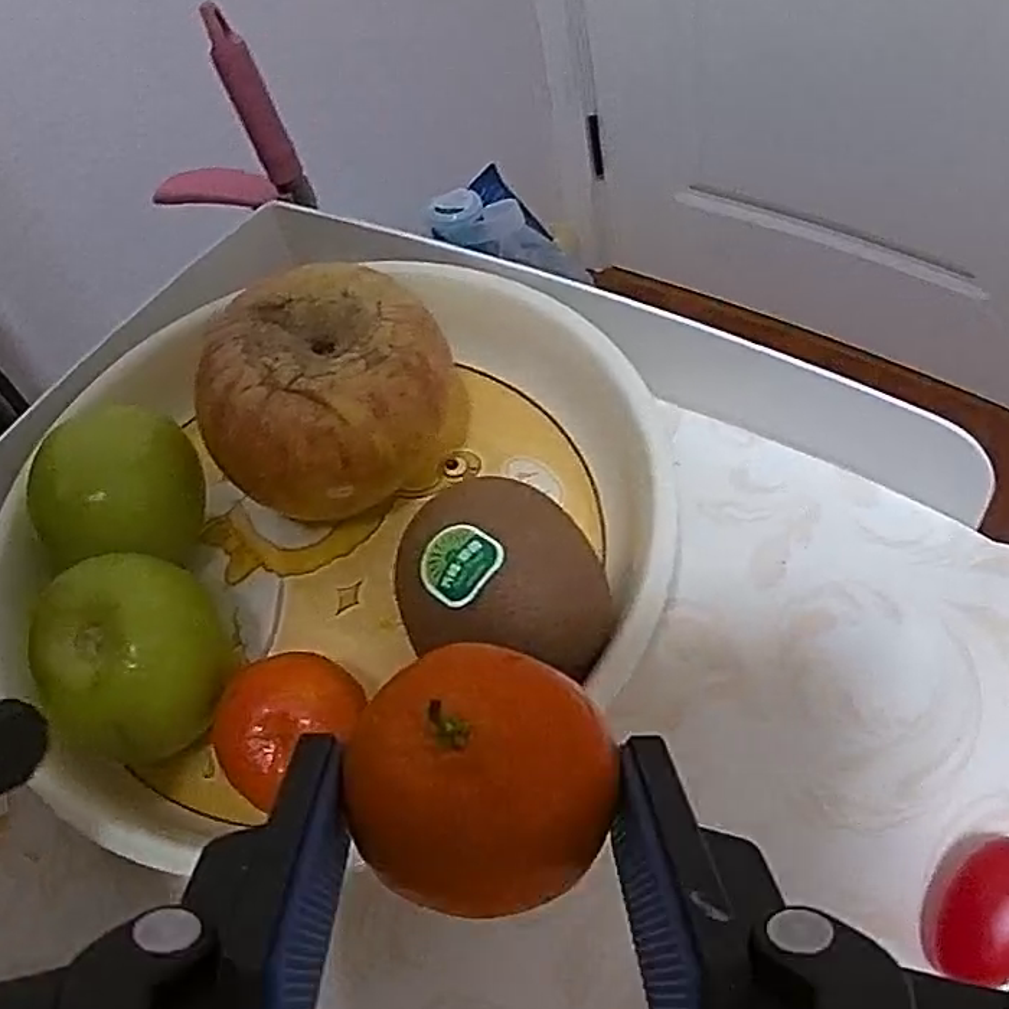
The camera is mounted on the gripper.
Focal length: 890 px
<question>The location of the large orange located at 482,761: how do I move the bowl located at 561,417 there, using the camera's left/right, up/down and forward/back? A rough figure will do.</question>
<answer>Left 1 in, then down 2 in, then back 6 in</answer>
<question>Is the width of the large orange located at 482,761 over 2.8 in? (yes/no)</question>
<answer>No</answer>
